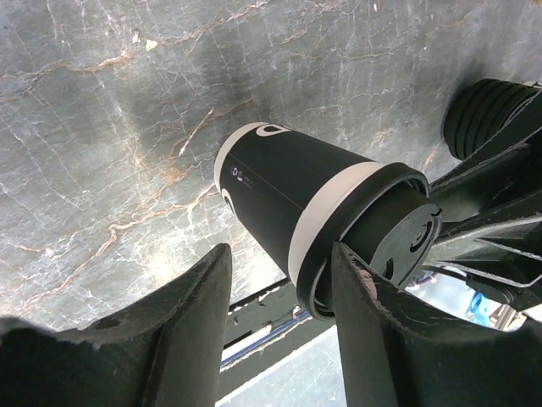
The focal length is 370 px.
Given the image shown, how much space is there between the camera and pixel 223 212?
260 millimetres

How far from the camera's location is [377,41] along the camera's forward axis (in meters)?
0.27

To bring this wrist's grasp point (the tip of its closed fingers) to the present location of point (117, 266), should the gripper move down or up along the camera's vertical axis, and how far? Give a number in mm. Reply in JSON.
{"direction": "down", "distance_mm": 20}

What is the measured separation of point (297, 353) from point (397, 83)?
307mm

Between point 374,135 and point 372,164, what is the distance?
16.9 cm

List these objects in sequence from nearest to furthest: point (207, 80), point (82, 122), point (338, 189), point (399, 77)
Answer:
point (338, 189)
point (82, 122)
point (207, 80)
point (399, 77)

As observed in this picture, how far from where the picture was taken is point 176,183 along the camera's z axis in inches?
8.93

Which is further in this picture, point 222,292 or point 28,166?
point 28,166

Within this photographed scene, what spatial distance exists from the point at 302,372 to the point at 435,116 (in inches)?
13.29

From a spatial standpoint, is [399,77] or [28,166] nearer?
[28,166]

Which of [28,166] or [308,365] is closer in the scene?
[28,166]

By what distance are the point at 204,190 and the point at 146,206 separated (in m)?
0.04

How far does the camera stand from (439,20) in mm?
303

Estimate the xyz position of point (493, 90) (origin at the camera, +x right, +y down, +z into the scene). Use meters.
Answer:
(0.218, -0.111, 0.349)

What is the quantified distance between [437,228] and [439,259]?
3.4 cm

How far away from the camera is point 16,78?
15.7 centimetres

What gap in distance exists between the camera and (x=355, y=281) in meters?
0.10

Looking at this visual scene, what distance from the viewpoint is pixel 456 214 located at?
9.20 inches

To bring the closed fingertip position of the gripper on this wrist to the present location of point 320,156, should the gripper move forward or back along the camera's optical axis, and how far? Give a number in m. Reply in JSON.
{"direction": "forward", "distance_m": 0.030}

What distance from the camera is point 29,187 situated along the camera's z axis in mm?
179

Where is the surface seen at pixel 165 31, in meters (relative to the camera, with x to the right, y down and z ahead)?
(-0.052, -0.085, 0.182)

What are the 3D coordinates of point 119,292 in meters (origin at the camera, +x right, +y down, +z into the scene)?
(-0.098, 0.058, 0.240)

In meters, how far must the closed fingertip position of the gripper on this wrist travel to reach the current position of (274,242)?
0.03

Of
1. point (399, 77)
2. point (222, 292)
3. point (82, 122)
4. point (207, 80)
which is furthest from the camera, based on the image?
point (399, 77)

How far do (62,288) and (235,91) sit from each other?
153 mm

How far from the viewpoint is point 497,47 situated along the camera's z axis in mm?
380

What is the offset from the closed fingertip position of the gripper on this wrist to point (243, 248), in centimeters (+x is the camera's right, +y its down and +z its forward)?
(-2.5, 1.7, 14.0)
